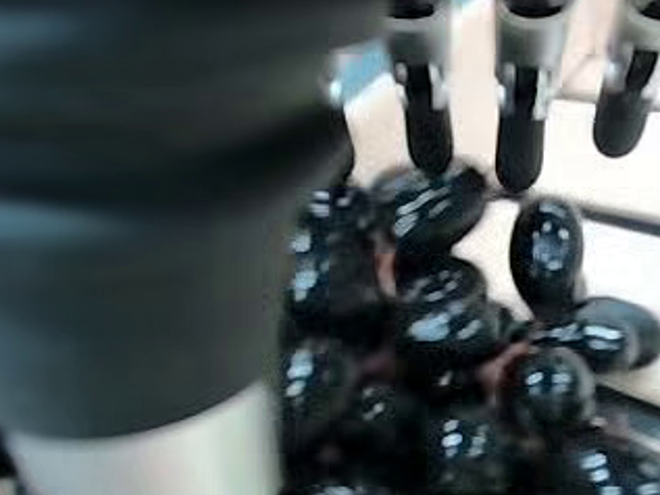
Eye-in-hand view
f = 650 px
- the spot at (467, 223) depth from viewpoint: 6.4 inches
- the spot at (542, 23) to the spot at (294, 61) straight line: 4.0 inches
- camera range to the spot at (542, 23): 5.6 inches
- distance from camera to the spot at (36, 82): 2.0 inches
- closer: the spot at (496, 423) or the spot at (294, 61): the spot at (294, 61)
